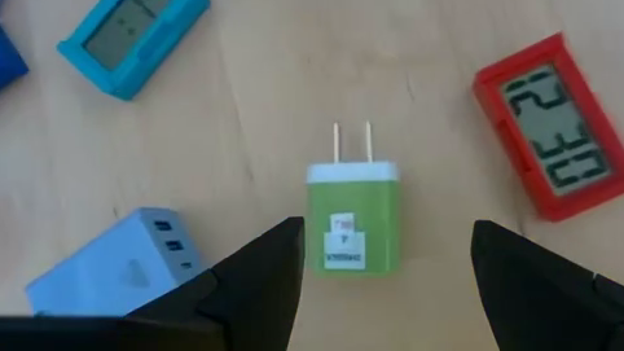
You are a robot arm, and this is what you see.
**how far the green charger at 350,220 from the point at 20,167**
16.9 centimeters

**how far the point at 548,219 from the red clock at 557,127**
3.4 centimeters

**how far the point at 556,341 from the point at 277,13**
16.7 centimeters

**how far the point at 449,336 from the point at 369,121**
9.1 centimeters

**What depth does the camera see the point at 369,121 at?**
17.4 centimeters

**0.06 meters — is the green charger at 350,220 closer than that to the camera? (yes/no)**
no

